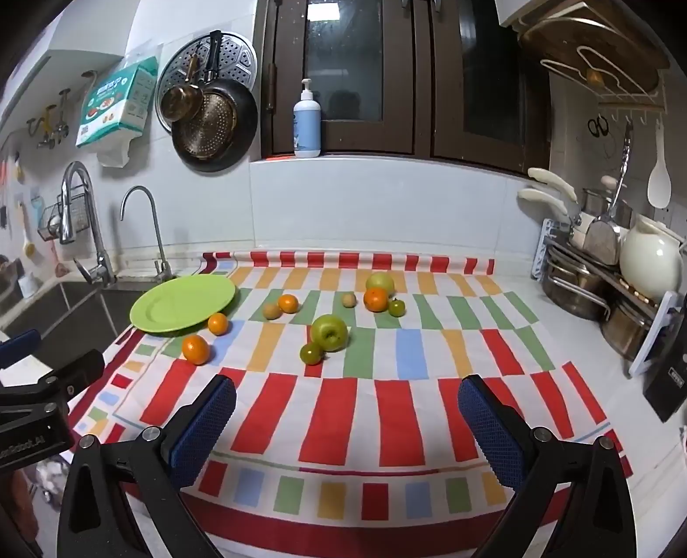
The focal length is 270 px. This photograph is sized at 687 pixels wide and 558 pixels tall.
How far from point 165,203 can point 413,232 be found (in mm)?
636

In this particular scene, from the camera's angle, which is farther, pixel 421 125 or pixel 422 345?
pixel 421 125

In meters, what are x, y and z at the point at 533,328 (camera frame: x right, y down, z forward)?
(0.325, 0.080, 0.375)

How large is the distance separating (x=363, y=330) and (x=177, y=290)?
1.301 feet

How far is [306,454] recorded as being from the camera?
0.21 meters

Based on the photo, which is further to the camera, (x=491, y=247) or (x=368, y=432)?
(x=491, y=247)

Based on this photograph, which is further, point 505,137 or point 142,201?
point 142,201

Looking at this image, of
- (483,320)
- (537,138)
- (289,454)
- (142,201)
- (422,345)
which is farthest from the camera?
(142,201)

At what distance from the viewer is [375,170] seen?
538 mm

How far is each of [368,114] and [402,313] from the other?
0.46 metres

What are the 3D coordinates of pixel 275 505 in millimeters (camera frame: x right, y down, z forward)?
(-58, 188, 162)

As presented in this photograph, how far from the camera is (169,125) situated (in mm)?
487

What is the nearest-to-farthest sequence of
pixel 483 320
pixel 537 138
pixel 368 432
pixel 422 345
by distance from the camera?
pixel 368 432, pixel 422 345, pixel 483 320, pixel 537 138

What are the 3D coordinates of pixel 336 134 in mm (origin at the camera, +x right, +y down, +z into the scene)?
(-16, -339, 569)

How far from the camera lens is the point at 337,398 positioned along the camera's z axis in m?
0.28

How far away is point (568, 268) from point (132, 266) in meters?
1.14

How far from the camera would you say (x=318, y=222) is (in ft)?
1.95

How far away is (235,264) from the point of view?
2.044 ft

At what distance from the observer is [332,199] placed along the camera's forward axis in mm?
571

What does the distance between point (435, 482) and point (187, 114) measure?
72.0 centimetres

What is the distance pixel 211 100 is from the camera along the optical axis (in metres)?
0.43

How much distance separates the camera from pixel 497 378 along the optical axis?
0.968ft

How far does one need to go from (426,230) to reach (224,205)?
0.47 meters
